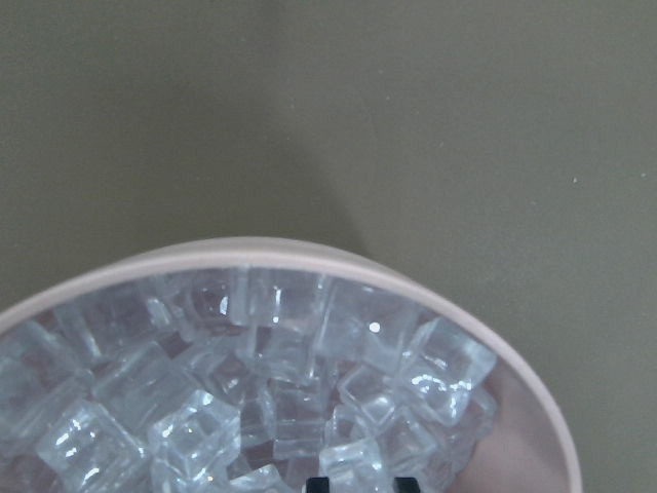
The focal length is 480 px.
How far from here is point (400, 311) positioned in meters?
0.183

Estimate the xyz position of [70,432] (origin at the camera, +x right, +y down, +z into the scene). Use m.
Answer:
(-0.093, 0.066, 0.171)

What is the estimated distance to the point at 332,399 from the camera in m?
0.185

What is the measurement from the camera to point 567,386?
246mm

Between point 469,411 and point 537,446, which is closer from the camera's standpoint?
point 469,411

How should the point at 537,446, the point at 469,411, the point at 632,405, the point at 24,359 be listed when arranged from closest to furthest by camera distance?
the point at 24,359 → the point at 469,411 → the point at 537,446 → the point at 632,405

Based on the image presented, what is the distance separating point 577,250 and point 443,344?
8.7 cm

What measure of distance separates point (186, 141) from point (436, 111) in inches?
4.00

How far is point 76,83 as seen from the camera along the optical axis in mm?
179

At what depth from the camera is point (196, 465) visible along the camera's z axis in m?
0.179

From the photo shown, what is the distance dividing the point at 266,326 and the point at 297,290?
18 mm

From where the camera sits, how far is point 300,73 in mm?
185

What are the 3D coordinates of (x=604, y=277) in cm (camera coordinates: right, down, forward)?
(13.2, 1.4, 22.8)

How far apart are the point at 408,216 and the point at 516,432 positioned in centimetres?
10.4

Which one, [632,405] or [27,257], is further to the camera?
[632,405]

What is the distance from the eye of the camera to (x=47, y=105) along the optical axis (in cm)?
18.0

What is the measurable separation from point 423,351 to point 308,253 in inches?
2.32

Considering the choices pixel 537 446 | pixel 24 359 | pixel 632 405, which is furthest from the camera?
pixel 632 405

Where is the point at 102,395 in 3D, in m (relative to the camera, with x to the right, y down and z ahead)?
(-0.082, 0.053, 0.173)

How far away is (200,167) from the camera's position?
0.193 metres

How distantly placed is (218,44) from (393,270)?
112 mm

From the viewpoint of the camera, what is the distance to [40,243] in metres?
0.196

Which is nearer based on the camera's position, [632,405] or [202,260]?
[202,260]
